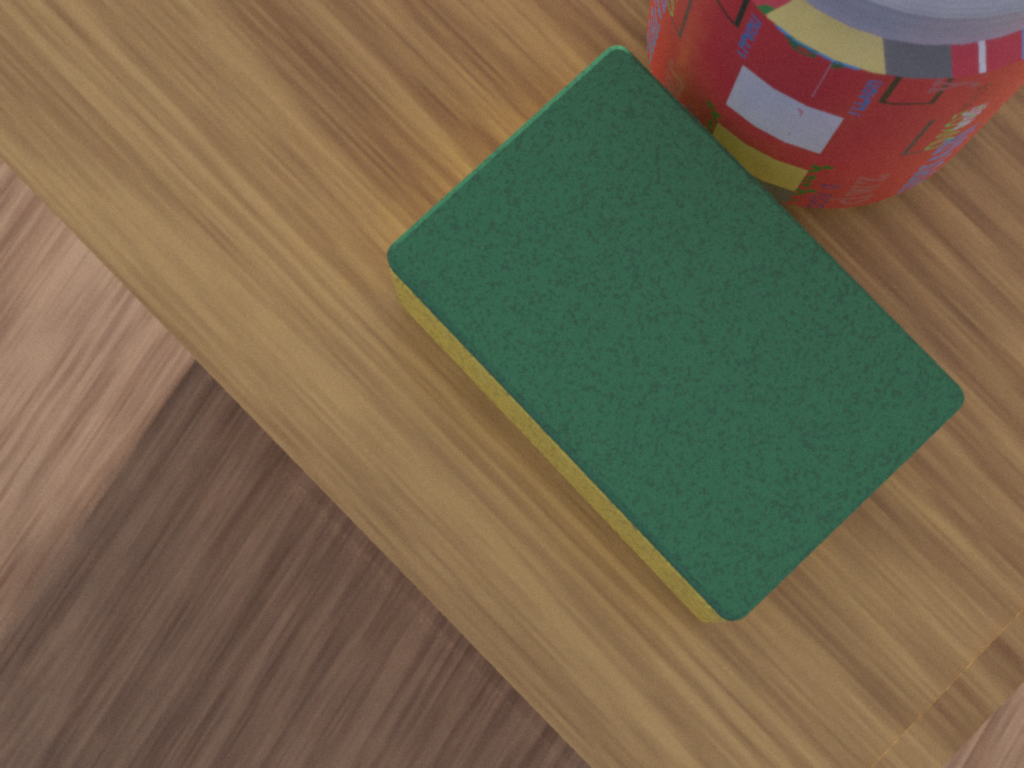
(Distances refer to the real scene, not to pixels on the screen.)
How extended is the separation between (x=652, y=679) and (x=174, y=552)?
59.4 centimetres

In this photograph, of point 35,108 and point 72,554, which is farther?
point 72,554

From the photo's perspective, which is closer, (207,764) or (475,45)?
(475,45)

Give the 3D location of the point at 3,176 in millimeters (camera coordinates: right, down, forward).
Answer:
(-271, -111, 919)

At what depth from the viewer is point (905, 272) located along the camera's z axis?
0.345m

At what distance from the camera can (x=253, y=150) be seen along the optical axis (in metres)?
0.347

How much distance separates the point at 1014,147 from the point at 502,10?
0.352ft

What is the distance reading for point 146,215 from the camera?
345mm

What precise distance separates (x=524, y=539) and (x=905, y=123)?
109mm

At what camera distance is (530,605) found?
0.334 metres

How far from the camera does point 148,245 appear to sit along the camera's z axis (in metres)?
0.344

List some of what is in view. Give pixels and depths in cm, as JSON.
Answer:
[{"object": "sponge", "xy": [669, 337], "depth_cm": 30.3}]

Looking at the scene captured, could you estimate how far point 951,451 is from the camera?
1.114 ft

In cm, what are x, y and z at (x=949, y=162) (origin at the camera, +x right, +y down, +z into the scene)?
(8.8, -4.5, 34.8)

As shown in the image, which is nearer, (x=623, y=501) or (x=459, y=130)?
(x=623, y=501)

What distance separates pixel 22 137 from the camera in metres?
0.347

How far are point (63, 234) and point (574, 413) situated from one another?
0.667m

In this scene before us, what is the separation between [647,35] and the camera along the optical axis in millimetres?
344
